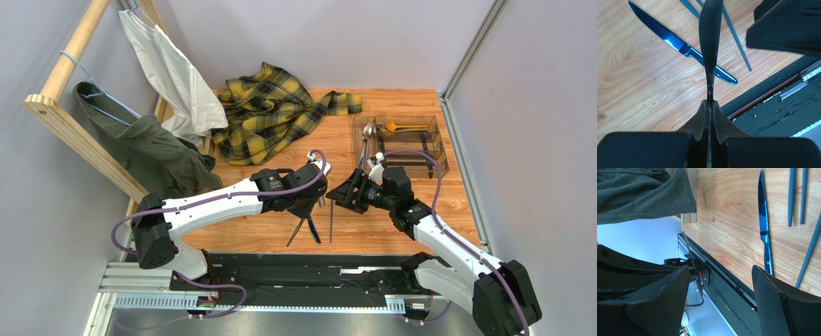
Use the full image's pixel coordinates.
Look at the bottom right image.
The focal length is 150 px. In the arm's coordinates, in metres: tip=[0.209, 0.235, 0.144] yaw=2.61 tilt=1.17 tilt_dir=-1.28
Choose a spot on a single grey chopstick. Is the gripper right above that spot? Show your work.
Single grey chopstick: at (818, 227)
Spot straight below the gripper: (801, 253)
Offset right in the image ≈ 0.022 m
Offset up in the image ≈ 0.037 m
Image right, in the arm's axes = (cos(yaw), sin(yaw)) = (cos(2.61), sin(2.61)) = (-0.862, 0.507)
Image up, in the arm's axes = (-sin(yaw), cos(yaw)) = (-0.507, -0.862)
Move = offset right × image right + offset up × image up = 0.022 × (-0.862, 0.507) + 0.037 × (-0.507, -0.862) = (-0.038, -0.021) m
Target = tip + move = (0.209, 0.235) + (-0.038, -0.021) = (0.171, 0.214) m
Length of the move = √((-0.038)² + (-0.021)²) = 0.043 m
Lined up (within 0.02 m)? 0.043 ≥ 0.02, so no
